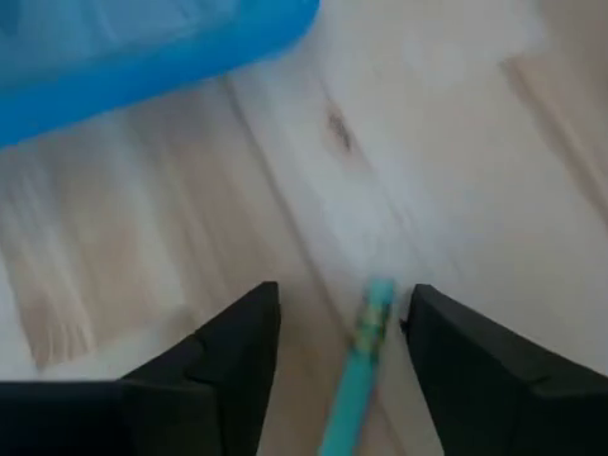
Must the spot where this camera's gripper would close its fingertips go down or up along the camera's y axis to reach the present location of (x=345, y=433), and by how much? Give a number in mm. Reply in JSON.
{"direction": "down", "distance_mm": 28}

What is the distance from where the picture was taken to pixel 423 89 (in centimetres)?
11.1

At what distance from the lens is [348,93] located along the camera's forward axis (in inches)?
4.37

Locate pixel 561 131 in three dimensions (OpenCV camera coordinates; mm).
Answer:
(69, -26, 109)

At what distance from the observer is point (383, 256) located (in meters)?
0.10

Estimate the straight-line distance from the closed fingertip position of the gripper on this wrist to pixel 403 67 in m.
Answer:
0.07

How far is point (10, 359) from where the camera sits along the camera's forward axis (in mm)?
95

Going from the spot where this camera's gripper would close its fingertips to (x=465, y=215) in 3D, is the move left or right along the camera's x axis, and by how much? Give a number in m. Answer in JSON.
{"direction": "right", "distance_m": 0.031}

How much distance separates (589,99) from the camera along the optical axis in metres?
0.11

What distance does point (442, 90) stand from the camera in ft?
0.36

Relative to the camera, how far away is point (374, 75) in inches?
4.42

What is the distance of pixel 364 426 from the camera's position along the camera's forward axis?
95 mm

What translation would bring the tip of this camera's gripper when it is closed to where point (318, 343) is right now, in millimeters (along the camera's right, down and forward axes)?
(-6, 8, -11)

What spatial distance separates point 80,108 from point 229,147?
39mm

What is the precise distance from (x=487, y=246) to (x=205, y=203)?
0.07 meters

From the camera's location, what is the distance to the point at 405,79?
0.368ft

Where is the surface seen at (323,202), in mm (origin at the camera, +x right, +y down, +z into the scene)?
(5, -7, 104)

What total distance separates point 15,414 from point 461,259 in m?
0.09

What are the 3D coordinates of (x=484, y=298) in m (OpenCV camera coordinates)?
(0.044, 0.017, 0.101)

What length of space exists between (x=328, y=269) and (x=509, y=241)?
0.05 m

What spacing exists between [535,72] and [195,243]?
102mm

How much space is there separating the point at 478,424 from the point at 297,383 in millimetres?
41
